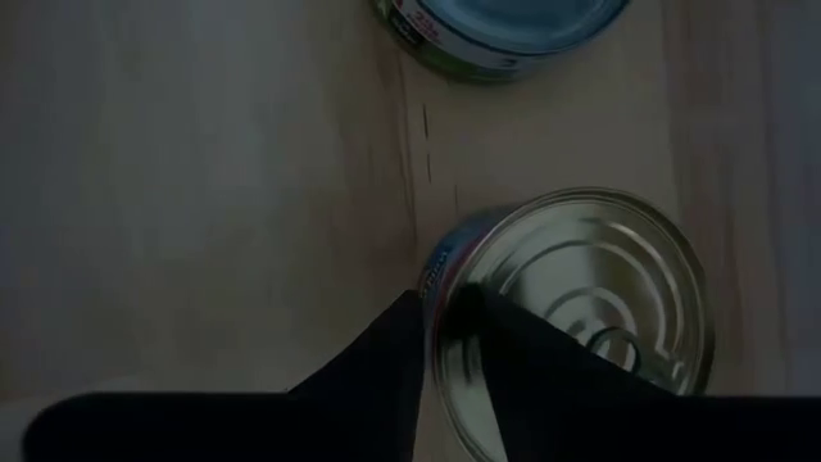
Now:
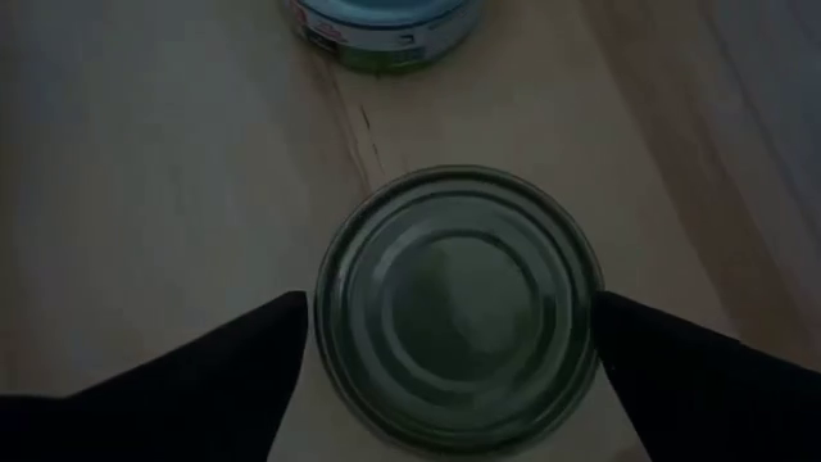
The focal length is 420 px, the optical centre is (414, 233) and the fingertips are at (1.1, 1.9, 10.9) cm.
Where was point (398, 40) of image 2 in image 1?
[500, 61]
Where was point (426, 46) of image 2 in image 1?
[516, 71]
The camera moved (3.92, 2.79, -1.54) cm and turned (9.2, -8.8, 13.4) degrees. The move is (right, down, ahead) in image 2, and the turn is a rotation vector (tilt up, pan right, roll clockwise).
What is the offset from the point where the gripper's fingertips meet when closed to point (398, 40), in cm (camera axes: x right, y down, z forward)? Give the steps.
Same point in image 1: (500, 61)
Lens distortion: small
Corrected for the turn = (500, 61) rotated by (-9.2, 8.8, -13.4) degrees = (528, 108)
Disparity in x = 528 − 398 = 130 px
Pixels from centre = 528 − 414 = 114 px
Depth = (focal length × move right − pixels from centre × move ahead) ÷ disparity = (420 × 3.92 − 114 × (-1.54)) ÷ 130 = (1646.4 − (-175.56)) ÷ 130 = 1821.96 ÷ 130 = 14.0 cm
Right of the camera = (x − centre x) × depth ÷ focal length = (398 − 414) × 14.0 ÷ 420 = -0.5 cm
Down from the camera = (y − centre y) × depth ÷ focal length = (40 − 233) × 14.0 ÷ 420 = -6.4 cm
From the fingertips = (right, down, depth) − fingertips = (-0.5, -6.4, 14.0) − (1.1, 1.9, 10.9) = (-1.6, -8.3, 3.1) cm
Would closing now pinch that exact spot? no
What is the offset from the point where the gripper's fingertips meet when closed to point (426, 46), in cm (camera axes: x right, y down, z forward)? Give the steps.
Same point in image 1: (516, 71)
Lens distortion: small
Corrected for the turn = (516, 71) rotated by (-9.2, 8.8, -13.4) degrees = (547, 113)
Disparity in x = 547 − 426 = 121 px
Pixels from centre = 547 − 414 = 133 px
Depth = (focal length × move right − pixels from centre × move ahead) ÷ disparity = (420 × 3.92 − 133 × (-1.54)) ÷ 121 = (1646.4 − (-204.82)) ÷ 121 = 1851.22 ÷ 121 = 15.3 cm
Right of the camera = (x − centre x) × depth ÷ focal length = (426 − 414) × 15.3 ÷ 420 = 0.4 cm
Down from the camera = (y − centre y) × depth ÷ focal length = (46 − 233) × 15.3 ÷ 420 = -6.8 cm
From the fingertips = (right, down, depth) − fingertips = (0.4, -6.8, 15.3) − (1.1, 1.9, 10.9) = (-0.7, -8.7, 4.4) cm
Would closing now pinch that exact spot? no
